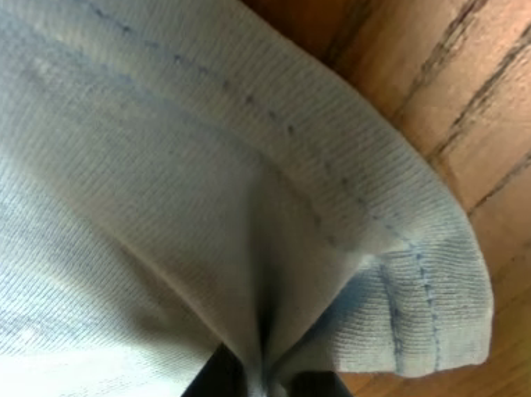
need the TCP aimed at the grey cloth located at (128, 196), camera frame up or down? Answer in a sentence.

Aiming the end effector at the grey cloth requires, in the camera image, a move up.

